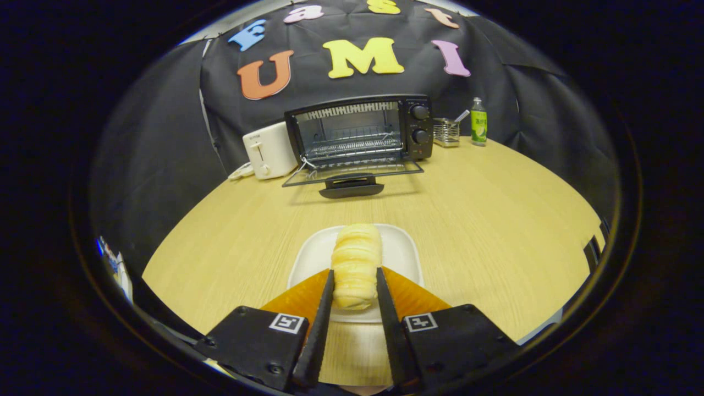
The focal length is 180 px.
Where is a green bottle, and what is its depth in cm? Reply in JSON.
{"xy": [478, 122], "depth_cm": 44.8}
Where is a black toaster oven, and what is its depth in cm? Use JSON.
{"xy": [359, 132], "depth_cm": 55.9}
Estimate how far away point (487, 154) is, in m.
0.431
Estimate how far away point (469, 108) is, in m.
0.633
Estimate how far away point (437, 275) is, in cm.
15.4
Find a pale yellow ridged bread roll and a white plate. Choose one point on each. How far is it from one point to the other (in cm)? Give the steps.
Pale yellow ridged bread roll: at (356, 259), depth ≈ 14.5 cm
White plate: at (406, 247), depth ≈ 19.3 cm
Difference in the image plane ≈ 5.7 cm
Depth difference = 19.3 - 14.5 = 4.8 cm
Distance = sqrt(difference in the image plane^2 + depth difference^2) = sqrt(5.7^2 + 4.8^2) = 7.5 cm
